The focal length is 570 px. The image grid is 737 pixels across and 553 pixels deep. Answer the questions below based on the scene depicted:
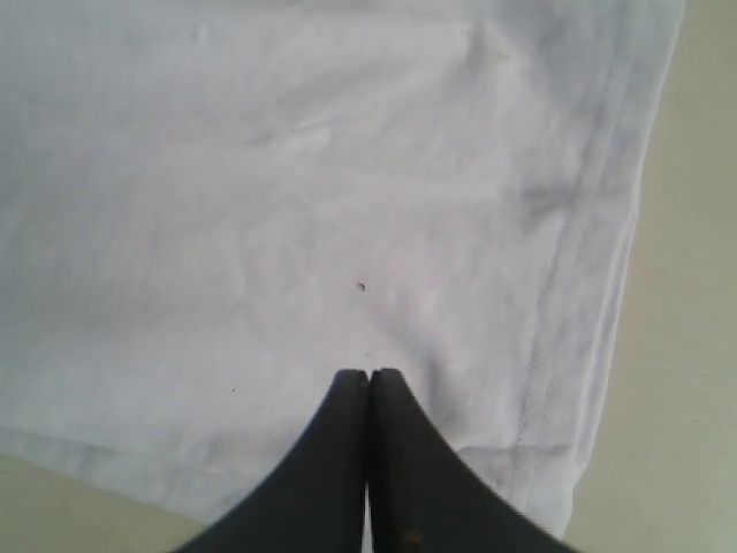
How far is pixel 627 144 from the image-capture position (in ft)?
0.721

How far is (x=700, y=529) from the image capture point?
0.683ft

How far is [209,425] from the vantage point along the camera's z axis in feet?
0.697

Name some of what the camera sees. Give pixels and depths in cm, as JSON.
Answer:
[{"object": "stitched hem", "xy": [576, 312], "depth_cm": 21.5}]

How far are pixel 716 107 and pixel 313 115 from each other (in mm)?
155

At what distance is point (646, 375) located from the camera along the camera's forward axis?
21.3 cm

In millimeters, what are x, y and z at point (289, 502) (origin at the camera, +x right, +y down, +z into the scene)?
(-9, 31, 70)

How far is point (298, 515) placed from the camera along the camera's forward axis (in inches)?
2.65

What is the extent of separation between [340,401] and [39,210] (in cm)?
17.1

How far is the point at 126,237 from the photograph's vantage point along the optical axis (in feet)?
0.711

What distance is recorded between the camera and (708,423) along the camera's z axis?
21.1 centimetres

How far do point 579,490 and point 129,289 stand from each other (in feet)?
0.600

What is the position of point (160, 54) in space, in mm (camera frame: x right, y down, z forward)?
(-80, -78, 223)

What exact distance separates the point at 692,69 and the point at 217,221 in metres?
0.193

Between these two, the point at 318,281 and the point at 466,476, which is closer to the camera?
the point at 466,476

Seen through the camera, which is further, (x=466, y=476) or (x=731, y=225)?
(x=731, y=225)

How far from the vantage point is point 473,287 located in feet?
0.708
